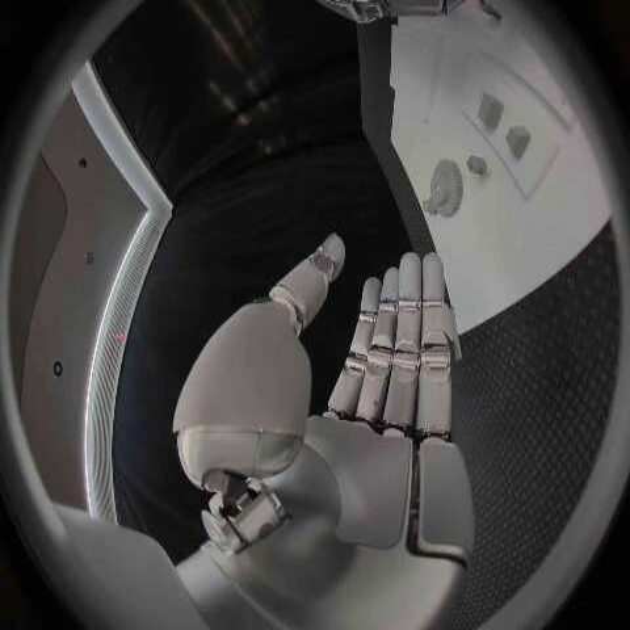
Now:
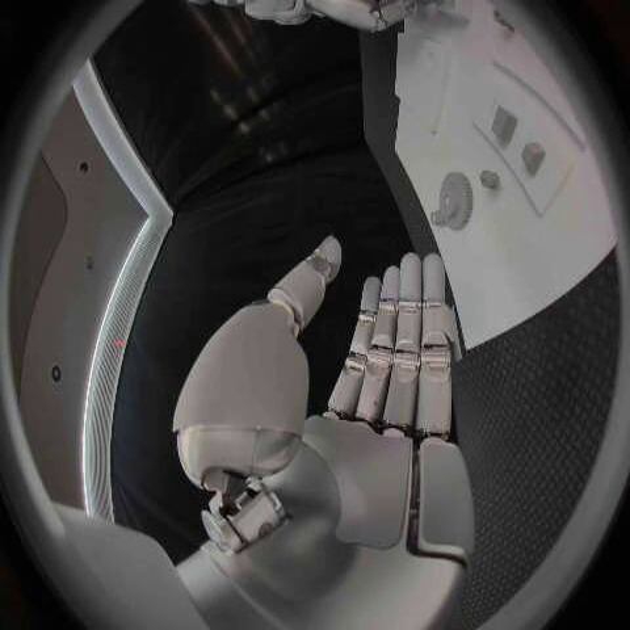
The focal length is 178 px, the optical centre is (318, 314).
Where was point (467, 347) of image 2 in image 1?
[459, 333]
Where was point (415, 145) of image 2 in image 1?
[409, 134]
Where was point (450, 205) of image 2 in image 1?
[441, 192]
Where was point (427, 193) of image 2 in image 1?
[420, 181]
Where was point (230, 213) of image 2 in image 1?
[229, 205]
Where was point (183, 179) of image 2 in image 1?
[182, 172]
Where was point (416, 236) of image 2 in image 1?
[412, 228]
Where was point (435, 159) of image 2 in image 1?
[427, 148]
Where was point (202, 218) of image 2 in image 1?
[202, 211]
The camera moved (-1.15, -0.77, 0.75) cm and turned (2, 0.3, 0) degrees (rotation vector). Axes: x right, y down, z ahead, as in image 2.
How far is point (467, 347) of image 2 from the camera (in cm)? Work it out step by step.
Match in image 1: (459, 333)
Lens distortion: too large to triangulate
Depth by eye ~ 19.1 cm
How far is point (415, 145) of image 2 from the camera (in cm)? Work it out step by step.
Match in image 1: (409, 134)
Lens distortion: too large to triangulate
Depth by eye ~ 23.2 cm
